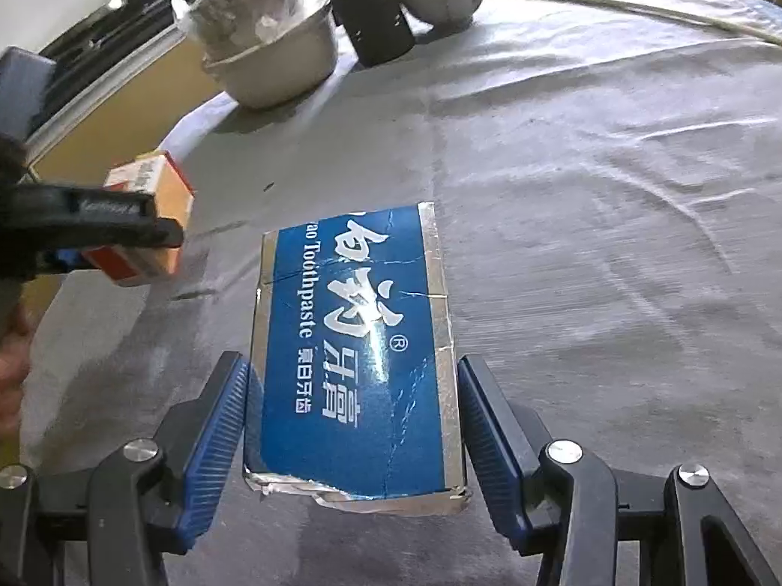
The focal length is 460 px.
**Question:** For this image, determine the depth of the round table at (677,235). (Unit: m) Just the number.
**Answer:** 0.192

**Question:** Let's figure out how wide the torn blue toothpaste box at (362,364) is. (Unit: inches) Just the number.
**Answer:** 2.0

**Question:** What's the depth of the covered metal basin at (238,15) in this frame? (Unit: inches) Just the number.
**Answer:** 17.9

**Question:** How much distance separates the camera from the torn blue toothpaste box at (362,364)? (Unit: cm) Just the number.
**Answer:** 11.3

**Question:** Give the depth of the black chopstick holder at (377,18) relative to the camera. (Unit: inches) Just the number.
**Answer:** 18.6

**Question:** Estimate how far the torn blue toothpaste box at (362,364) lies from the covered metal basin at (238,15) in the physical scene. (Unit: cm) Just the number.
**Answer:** 45.7

